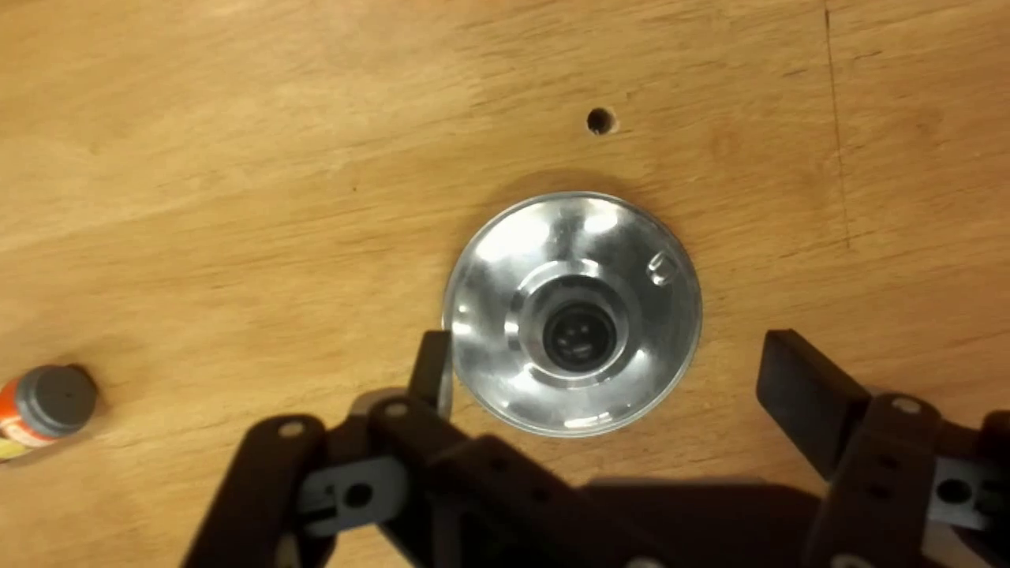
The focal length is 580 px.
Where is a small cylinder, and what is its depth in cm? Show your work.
Position in the image: (47, 399)
Endpoints: (28, 372), (54, 442)
Size in the image = √((54 − 28)² + (442 − 372)²) = 75 px
Real size ≈ 2.7 cm
Distance = focal length × real size / size in the image = 580 × 2.7 / 75 = 20.9 cm
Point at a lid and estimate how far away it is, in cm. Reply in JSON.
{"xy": [573, 308], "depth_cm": 19.7}
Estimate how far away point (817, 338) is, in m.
0.223
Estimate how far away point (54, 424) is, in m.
0.214
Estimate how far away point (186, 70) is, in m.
0.202
